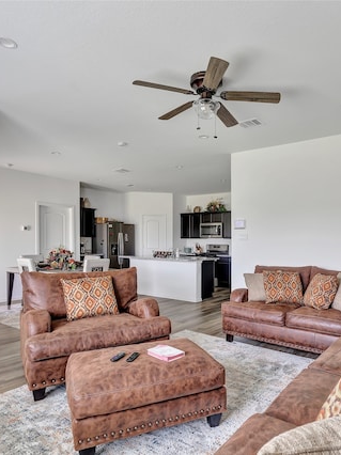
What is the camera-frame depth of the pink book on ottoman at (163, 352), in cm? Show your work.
Edges: (147, 353), (185, 353)
Physical size parallel to the image plane: about 26.0 cm
Size in pixels = 185 - 147 = 38 px
Focal length: about 310 px
Distance = focal length * physical size / size in pixels = 310 * 26.0 / 38 = 212.1 cm
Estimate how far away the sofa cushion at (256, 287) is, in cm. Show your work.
Edges: (252, 272), (256, 301)
Physical size parallel to the image plane: about 36.9 cm
Size in pixels = sqrt((256 - 252)^2 + (301 - 272)^2) = 29 px
Distance = focal length * physical size / size in pixels = 310 * 36.9 / 29 = 394.4 cm
